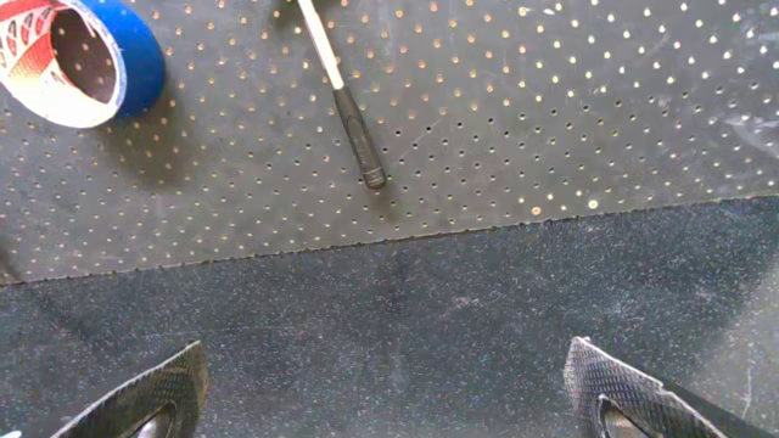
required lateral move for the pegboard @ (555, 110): right
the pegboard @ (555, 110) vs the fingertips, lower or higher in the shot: higher
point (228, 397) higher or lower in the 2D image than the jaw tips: lower
